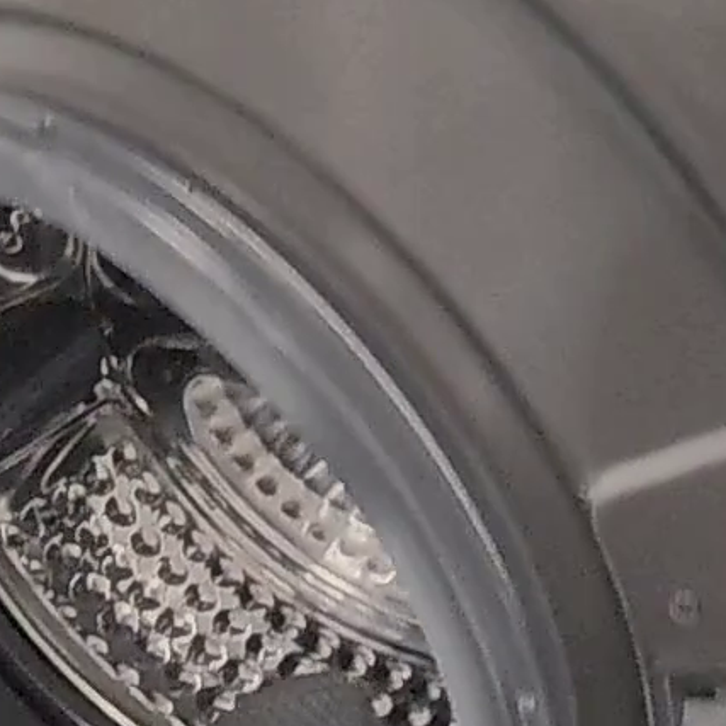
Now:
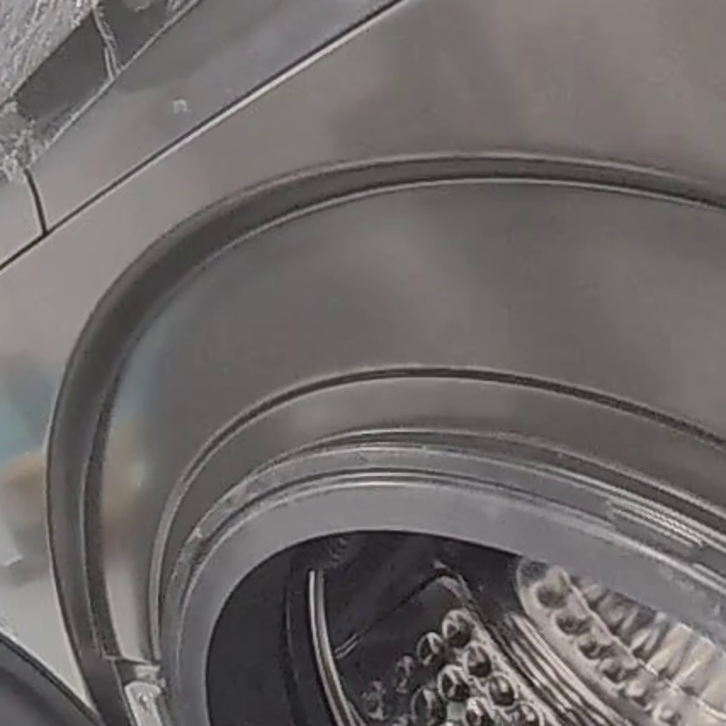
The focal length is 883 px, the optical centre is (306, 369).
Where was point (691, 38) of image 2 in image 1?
out of view
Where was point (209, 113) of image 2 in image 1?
out of view
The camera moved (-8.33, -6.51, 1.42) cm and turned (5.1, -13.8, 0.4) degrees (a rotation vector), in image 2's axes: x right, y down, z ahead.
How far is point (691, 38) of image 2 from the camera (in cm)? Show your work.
Same point in image 1: out of view, so can't triangulate
Estimated depth: about 12.9 cm
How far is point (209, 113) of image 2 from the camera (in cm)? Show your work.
Same point in image 1: out of view, so can't triangulate
Estimated depth: about 20.7 cm
